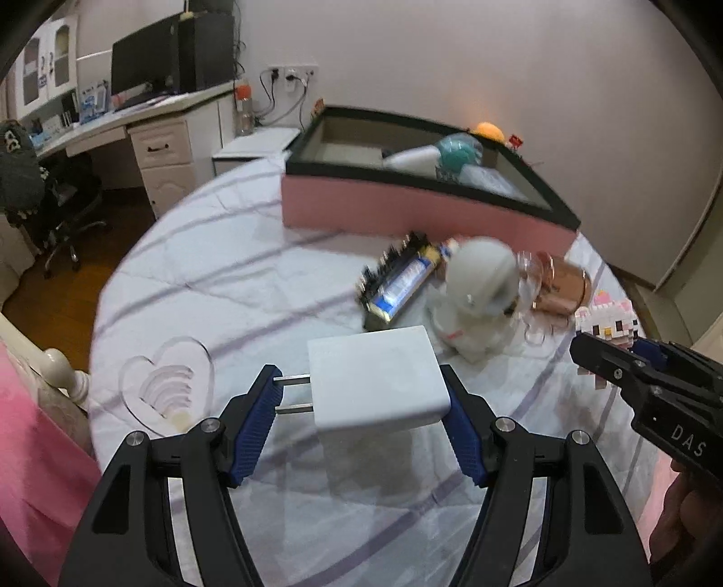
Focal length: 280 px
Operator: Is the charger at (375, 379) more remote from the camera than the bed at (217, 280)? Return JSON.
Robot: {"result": false}
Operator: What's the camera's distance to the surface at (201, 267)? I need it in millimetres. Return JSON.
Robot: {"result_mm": 179}
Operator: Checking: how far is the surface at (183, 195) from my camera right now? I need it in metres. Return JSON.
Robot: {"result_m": 0.934}
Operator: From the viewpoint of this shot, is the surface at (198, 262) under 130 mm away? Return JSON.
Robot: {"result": false}
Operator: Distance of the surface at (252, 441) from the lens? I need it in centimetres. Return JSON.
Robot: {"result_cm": 7.8}
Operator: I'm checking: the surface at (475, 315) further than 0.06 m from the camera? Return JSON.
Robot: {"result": true}
